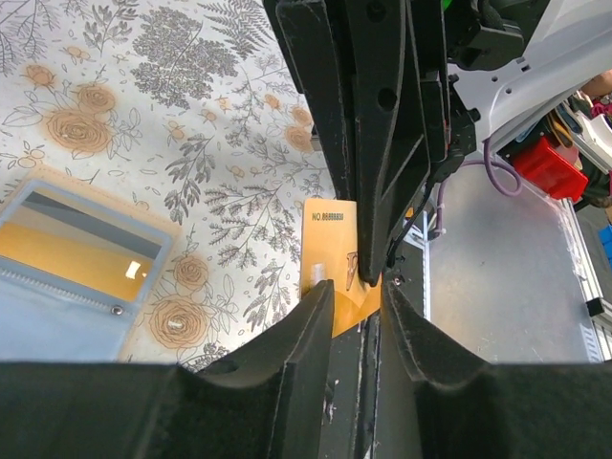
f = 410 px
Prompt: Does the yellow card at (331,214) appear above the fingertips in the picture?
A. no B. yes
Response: B

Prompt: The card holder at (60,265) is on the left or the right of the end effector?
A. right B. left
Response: B

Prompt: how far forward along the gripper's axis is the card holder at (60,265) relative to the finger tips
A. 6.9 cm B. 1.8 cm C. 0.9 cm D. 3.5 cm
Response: A

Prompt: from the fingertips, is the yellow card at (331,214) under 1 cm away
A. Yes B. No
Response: B

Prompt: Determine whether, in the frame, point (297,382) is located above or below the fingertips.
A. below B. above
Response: A

